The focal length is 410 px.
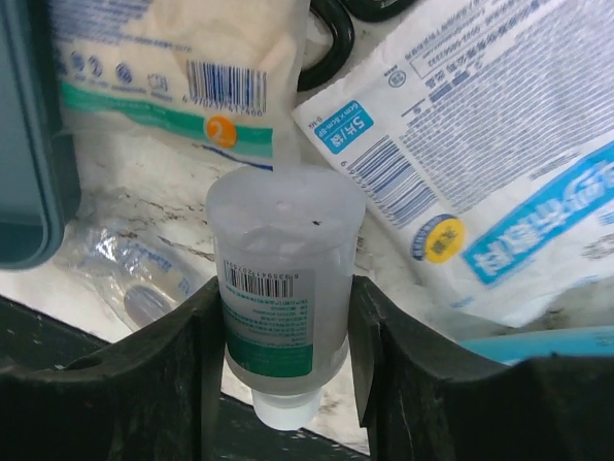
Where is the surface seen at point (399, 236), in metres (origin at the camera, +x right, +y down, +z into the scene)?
(0.031, 0.002, 0.137)

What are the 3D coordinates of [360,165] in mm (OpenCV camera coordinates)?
(16, -20, 126)

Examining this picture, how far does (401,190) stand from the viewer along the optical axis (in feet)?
0.42

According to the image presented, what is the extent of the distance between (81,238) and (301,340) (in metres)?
0.11

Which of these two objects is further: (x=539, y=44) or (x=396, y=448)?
(x=539, y=44)

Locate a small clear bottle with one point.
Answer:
(280,242)

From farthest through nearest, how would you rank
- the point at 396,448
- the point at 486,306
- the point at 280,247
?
the point at 486,306, the point at 280,247, the point at 396,448

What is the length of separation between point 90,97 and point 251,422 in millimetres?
179

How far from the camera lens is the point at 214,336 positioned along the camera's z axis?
0.12 meters

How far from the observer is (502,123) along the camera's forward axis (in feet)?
0.38

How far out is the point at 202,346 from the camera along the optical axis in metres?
0.10

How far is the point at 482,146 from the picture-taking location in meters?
0.12

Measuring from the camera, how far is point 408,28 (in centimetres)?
10.5

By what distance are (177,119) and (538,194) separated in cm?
11.3

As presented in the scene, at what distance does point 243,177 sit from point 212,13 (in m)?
0.04

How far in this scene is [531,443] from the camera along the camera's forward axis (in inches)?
1.45

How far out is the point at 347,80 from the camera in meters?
0.11

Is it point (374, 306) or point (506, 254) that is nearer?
point (374, 306)
